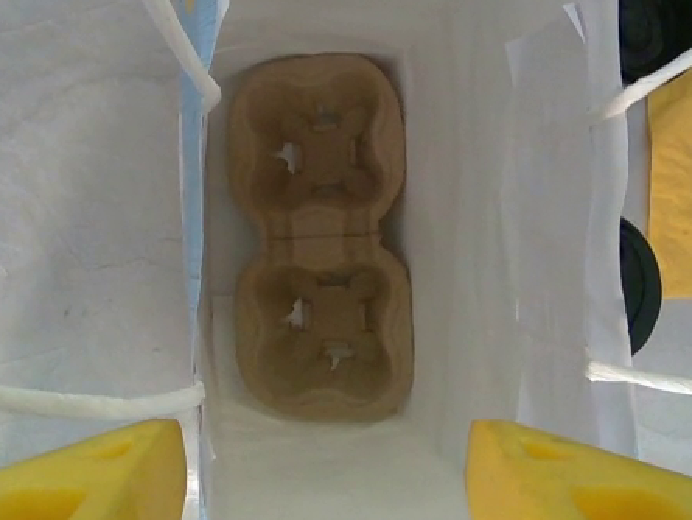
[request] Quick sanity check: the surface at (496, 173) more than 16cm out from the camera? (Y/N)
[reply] Y
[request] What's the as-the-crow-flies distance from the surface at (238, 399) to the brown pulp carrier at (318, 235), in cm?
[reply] 11.5cm
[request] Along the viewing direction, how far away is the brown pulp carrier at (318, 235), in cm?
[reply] 35.6cm
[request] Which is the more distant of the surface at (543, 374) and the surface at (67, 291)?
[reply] the surface at (67, 291)
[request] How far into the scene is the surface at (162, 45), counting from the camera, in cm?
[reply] 38.3cm
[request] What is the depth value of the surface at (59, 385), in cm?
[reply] 38.1cm
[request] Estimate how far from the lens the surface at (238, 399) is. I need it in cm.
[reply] 38.3cm
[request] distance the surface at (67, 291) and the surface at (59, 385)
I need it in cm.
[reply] 5.9cm
